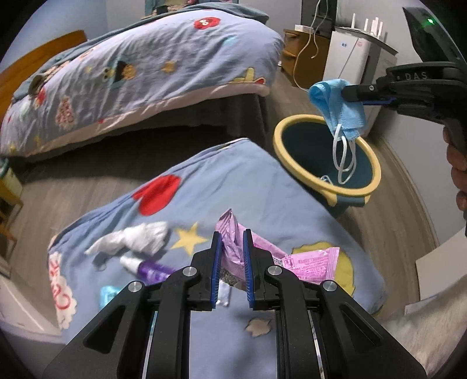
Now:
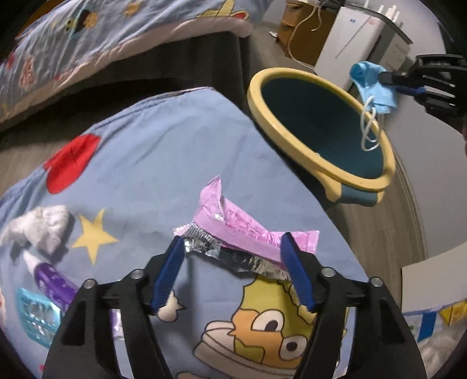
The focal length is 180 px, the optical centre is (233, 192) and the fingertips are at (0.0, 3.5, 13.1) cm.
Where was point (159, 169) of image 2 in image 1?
[228, 196]
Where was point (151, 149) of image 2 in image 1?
[220, 184]
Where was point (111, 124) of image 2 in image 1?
[185, 169]
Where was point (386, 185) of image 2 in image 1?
[372, 190]
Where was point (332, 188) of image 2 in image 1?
[331, 198]
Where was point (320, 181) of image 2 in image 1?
[324, 195]
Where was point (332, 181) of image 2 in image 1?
[331, 194]
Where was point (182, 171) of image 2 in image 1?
[242, 197]
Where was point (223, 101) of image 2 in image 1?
[258, 149]
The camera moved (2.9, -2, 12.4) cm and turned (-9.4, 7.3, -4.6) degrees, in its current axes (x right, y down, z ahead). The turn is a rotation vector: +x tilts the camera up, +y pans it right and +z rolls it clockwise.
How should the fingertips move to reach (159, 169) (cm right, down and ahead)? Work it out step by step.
Match in image 1: (228, 196)
Lens distortion: too large to triangulate
Estimated depth ≈ 16.4 cm
Right of the camera ≈ -7.2 cm
Down from the camera ≈ -2.3 cm
From the fingertips = (right, down, depth) − fingertips = (-7.2, -2.3, 16.4) − (0.0, 3.5, 13.1) = (-7.2, -5.8, 3.3) cm
If I closed now, would that point be between the fingertips? no
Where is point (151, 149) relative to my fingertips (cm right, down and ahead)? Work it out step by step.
Match in image 1: (220, 184)
Lens distortion: too large to triangulate
Estimated depth ≈ 17.2 cm
Right of the camera ≈ -8.7 cm
Down from the camera ≈ -4.6 cm
From the fingertips = (right, down, depth) − fingertips = (-8.7, -4.6, 17.2) − (0.0, 3.5, 13.1) = (-8.7, -8.1, 4.1) cm
If I closed now, would that point be between the fingertips? no
